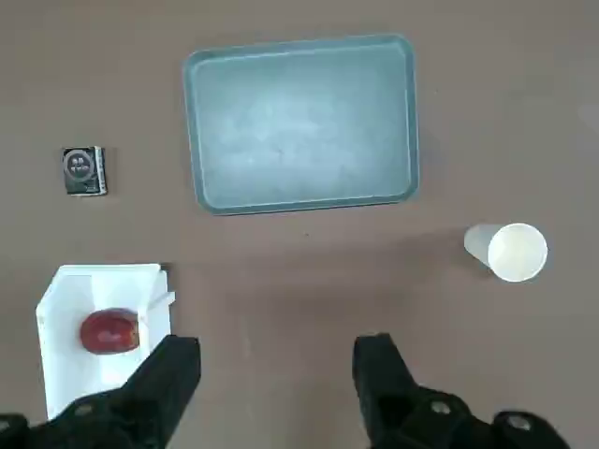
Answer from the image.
Comparing the gray tray near column 300, row 125 and the paper cup, the physically smaller object is the paper cup.
With respect to the paper cup, the gray tray near column 300, row 125 is positioned to the left in the frame.
Along the image's vertical axis, the gray tray near column 300, row 125 is displaced from the paper cup in this direction: up.
If the gray tray near column 300, row 125 were picked up and set down at the red apple, it would have traveled across the image to the left.
